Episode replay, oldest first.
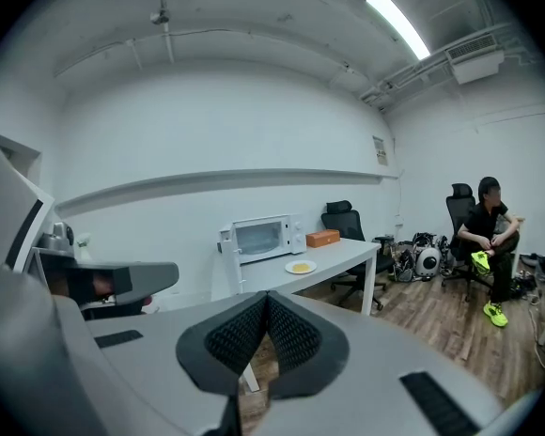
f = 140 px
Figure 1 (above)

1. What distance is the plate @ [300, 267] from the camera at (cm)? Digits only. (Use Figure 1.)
67
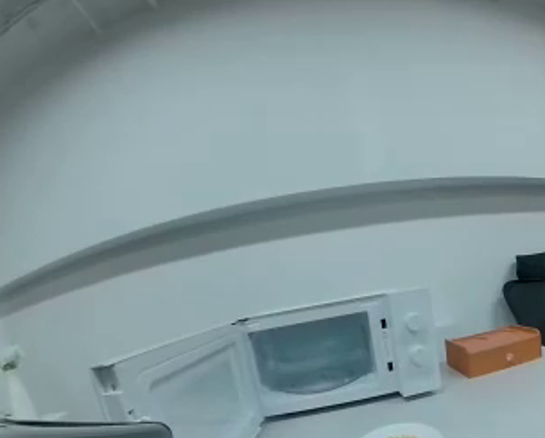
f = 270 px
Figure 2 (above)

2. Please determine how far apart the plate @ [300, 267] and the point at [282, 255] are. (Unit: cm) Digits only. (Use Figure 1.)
24
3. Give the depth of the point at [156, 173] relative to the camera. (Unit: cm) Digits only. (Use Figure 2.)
140
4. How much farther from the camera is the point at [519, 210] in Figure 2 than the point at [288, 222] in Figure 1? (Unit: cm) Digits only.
31
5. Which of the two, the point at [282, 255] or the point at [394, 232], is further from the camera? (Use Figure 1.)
point at [394, 232]
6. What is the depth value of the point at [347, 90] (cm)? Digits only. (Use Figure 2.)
135
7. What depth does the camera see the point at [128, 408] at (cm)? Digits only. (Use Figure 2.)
25
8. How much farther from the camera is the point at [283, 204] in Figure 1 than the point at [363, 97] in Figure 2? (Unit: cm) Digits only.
31
